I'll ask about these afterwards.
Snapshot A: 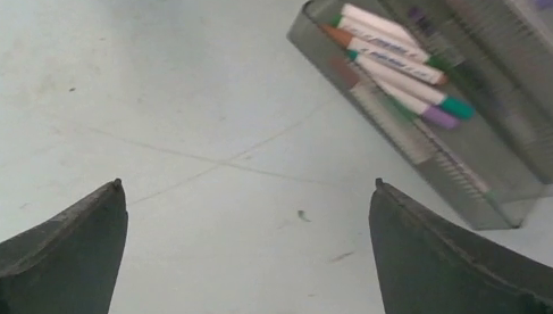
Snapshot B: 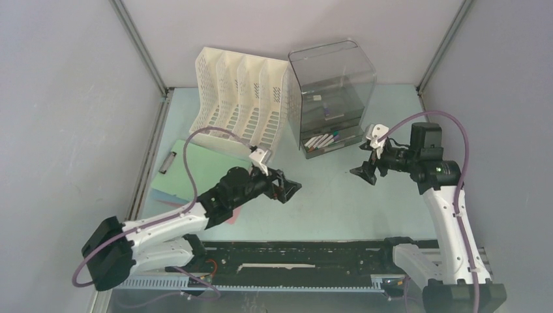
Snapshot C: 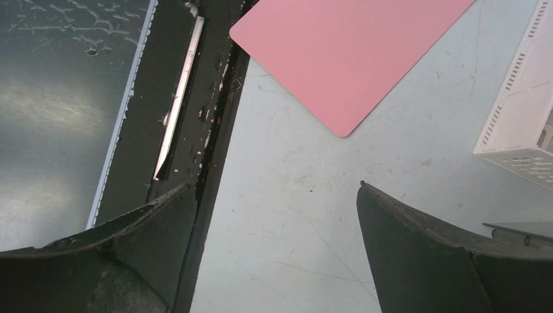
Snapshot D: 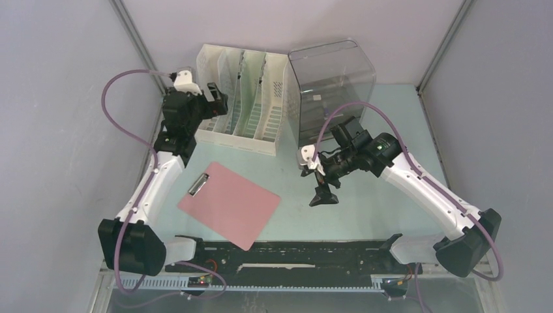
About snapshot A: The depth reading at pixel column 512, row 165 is forty-one centimetres.
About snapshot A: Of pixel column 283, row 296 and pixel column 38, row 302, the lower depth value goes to pixel column 38, row 302.
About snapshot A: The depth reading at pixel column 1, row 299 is seven centimetres.
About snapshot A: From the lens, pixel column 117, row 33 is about forty centimetres away.
